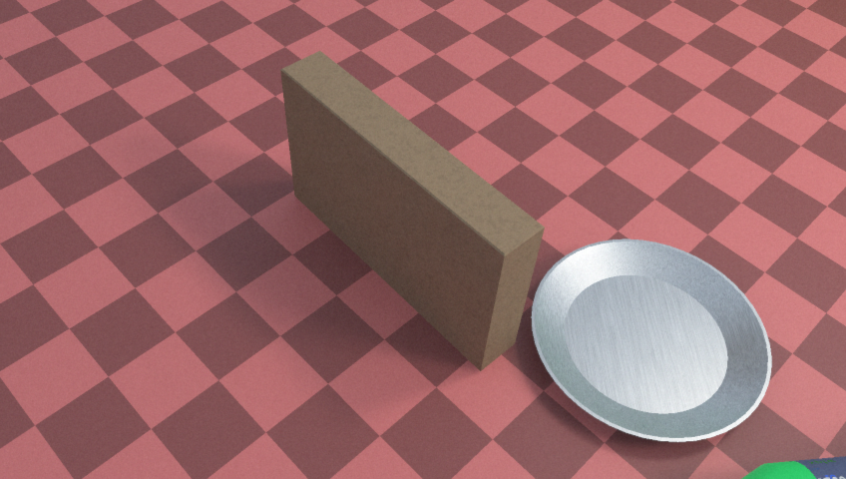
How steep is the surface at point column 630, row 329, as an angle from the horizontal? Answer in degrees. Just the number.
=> 0
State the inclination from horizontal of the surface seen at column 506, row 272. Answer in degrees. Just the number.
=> 90
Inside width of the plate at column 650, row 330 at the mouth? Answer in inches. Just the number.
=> 5
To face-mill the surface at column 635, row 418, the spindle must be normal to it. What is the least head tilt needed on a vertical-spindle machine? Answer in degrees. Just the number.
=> 26
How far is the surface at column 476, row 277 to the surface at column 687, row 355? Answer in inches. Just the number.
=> 6
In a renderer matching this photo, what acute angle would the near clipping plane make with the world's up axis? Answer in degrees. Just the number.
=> 50
